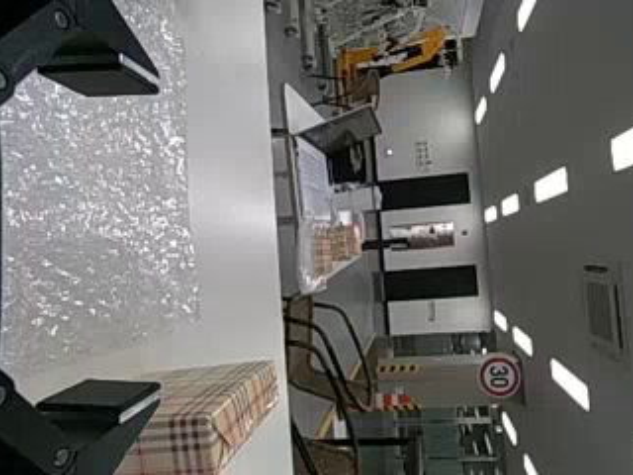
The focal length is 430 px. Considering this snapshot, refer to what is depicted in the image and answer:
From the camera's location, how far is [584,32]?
12.519ft

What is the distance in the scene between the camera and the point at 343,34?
18.016 ft

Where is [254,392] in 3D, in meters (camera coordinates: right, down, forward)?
(-0.038, 0.096, 0.271)

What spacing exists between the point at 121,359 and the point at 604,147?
14.189 ft

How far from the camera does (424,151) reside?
1009.2 cm

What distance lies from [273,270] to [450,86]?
33.956 ft

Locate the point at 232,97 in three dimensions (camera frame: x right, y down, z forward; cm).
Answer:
(-11.0, -18.5, 58.0)

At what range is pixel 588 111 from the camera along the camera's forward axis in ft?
12.623

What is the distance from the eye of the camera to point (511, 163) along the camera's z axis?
709.4 cm

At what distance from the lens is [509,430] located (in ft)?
29.282

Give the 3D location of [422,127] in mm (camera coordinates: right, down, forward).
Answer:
(2540, -2635, 10075)

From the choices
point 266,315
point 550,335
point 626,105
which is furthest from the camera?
point 550,335

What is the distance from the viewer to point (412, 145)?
1018.0 centimetres

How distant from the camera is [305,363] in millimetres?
2006

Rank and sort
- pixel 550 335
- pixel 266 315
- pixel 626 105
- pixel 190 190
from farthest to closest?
pixel 550 335 → pixel 626 105 → pixel 266 315 → pixel 190 190

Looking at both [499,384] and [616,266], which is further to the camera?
[499,384]

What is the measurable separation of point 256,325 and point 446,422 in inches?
461.31

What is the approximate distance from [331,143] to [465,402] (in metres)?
7.585

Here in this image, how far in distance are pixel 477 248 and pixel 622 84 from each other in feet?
23.044

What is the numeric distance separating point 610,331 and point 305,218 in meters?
3.762

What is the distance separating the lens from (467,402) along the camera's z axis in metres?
7.657

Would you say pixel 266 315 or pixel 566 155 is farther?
pixel 566 155

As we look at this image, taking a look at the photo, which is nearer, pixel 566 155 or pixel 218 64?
pixel 218 64
